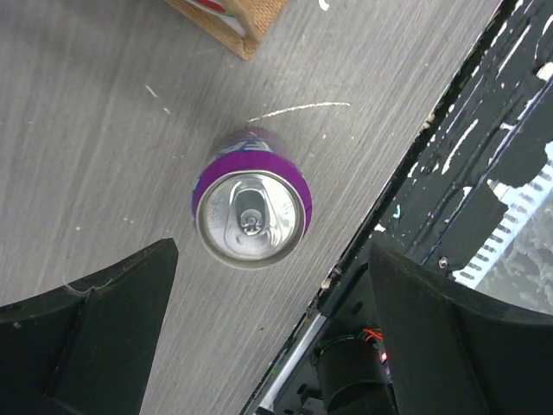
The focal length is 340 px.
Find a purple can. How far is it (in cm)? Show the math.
Position in the image: (251, 194)
Opposite edges: (199, 233), (298, 169)
Size in the image = sqrt((298 - 199)^2 + (233 - 169)^2) = 118 px
True size: about 6.0 cm
Distance from the camera = focal length * true size / size in the image = 340 * 6.0 / 118 = 17.3 cm
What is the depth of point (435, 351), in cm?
8.8
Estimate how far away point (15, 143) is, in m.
0.255
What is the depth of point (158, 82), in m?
0.247
